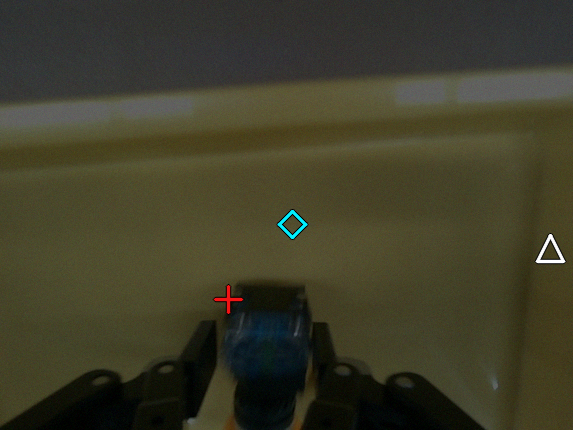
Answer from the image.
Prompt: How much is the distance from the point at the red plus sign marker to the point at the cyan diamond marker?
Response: ~4.9 cm

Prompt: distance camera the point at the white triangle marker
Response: ~17.1 cm

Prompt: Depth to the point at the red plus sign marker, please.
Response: ~17.1 cm

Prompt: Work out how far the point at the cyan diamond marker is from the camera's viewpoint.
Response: ~16.4 cm

